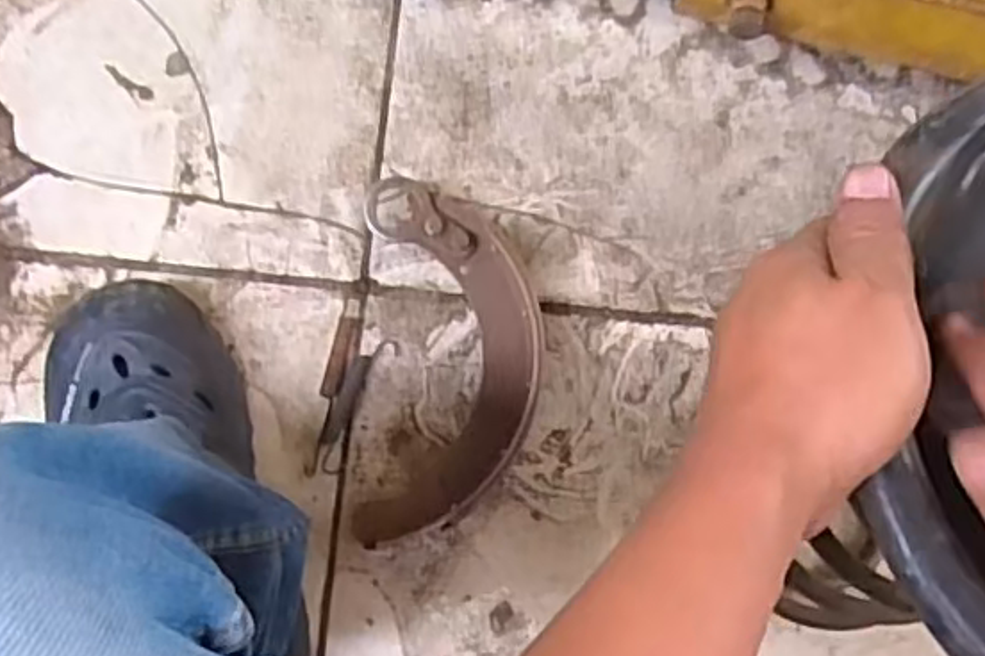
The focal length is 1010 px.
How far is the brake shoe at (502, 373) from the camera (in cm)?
64.7
